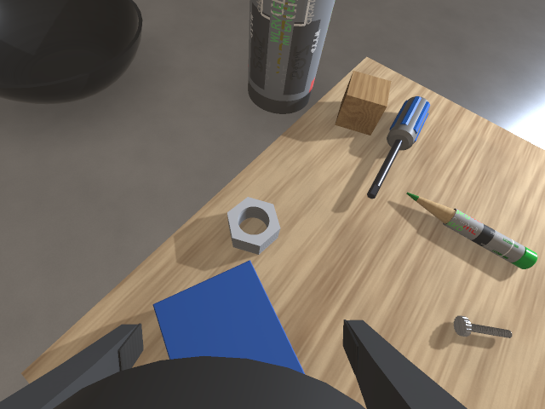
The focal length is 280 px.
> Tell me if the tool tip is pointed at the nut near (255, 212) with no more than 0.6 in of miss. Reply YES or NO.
NO
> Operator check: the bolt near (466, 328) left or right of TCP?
right
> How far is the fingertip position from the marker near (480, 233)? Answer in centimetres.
roughly 18.9 cm
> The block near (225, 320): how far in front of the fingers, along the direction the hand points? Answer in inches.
roughly 1.0 in
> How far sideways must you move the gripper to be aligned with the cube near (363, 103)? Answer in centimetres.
right 8.9 cm
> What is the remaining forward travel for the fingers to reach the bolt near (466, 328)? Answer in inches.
roughly 2.1 in
